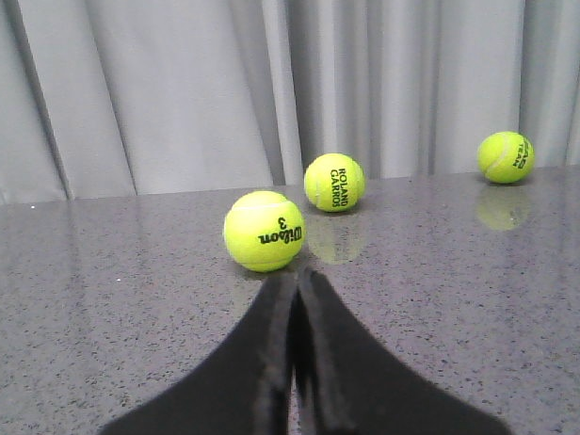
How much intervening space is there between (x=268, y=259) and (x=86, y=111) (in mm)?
399

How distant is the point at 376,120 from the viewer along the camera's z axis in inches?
25.69

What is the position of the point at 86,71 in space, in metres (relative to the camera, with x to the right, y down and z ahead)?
(-0.265, -0.191, 0.601)

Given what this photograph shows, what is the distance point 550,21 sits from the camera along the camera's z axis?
59.7cm

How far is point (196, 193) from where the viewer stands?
657 mm

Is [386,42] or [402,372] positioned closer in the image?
[402,372]

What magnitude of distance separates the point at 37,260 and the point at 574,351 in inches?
18.05

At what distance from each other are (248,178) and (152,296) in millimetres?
320

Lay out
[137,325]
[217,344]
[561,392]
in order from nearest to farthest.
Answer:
[561,392]
[217,344]
[137,325]

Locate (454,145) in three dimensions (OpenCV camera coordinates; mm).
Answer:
(236, -103, 658)

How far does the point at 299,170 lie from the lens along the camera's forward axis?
666 millimetres

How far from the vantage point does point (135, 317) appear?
0.343 m

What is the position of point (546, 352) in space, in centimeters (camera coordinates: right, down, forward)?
(14.7, 7.7, 26.9)

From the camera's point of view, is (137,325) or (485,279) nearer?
(137,325)

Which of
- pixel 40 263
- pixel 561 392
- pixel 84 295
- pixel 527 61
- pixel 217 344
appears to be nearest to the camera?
pixel 561 392

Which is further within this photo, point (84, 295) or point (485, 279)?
point (84, 295)

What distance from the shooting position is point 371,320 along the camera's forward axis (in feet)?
1.028

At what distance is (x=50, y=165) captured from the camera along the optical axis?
0.654 metres

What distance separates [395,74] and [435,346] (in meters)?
0.430

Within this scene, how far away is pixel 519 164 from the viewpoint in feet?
1.816

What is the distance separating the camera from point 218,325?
32.2 cm

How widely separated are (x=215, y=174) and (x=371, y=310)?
39.6 centimetres

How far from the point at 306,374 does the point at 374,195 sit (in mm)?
508
